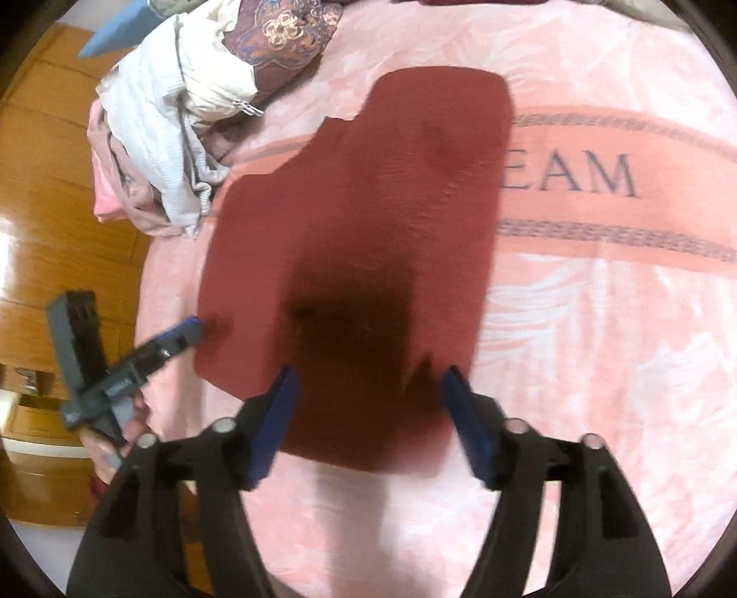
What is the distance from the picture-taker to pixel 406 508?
0.19 metres

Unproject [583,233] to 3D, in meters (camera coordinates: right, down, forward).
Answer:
(0.151, -0.047, 0.153)

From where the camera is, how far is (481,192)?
0.600 ft

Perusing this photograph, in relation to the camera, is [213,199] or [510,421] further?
[213,199]

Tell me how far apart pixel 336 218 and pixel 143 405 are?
272 millimetres

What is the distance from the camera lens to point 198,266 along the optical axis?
442 millimetres

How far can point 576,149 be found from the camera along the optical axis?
0.16 m

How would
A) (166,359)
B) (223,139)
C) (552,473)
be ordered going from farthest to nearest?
1. (223,139)
2. (166,359)
3. (552,473)

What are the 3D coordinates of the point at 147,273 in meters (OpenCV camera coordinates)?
(-0.694, -0.083, 0.675)

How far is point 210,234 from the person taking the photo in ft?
1.43

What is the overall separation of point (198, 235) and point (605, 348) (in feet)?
2.01

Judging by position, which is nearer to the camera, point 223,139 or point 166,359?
point 166,359

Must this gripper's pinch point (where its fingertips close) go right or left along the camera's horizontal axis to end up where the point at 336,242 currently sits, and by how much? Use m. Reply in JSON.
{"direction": "left", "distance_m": 0.029}

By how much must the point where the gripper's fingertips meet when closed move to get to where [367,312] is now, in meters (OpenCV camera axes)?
(-0.003, -0.027, 0.082)

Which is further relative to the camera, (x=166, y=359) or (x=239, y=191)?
(x=239, y=191)

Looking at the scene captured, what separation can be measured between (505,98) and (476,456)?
260mm

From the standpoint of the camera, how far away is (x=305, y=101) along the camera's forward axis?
35.4cm

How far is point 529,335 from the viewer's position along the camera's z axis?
0.549 feet

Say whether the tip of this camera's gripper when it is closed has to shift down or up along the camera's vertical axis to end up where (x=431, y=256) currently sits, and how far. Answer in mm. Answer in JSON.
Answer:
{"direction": "up", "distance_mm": 67}

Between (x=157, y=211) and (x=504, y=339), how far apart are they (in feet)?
2.26

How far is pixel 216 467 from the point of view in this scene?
5.8cm

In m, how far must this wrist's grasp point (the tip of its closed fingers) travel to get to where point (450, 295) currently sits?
0.09

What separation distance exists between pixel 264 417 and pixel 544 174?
0.24 metres

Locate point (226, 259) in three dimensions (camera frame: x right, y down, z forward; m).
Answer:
(-0.185, -0.053, 0.329)

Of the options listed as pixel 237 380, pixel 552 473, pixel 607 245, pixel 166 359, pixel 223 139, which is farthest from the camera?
pixel 223 139

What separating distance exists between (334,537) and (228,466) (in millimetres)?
263

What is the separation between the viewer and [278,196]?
300mm
